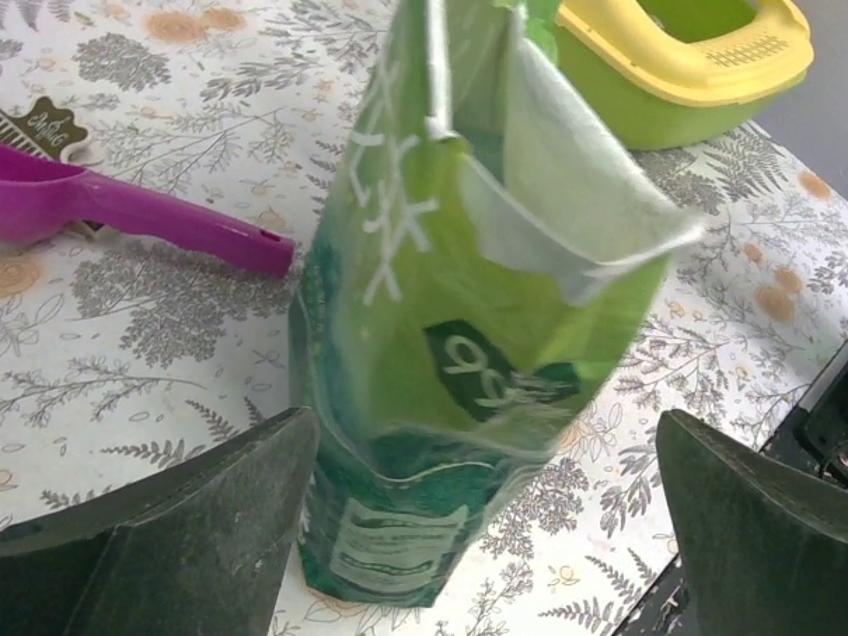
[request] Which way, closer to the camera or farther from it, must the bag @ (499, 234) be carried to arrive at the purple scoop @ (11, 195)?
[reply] Farther
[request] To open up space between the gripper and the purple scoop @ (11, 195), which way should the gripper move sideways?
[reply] Right
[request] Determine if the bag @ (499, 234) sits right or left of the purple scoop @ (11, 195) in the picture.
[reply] Right
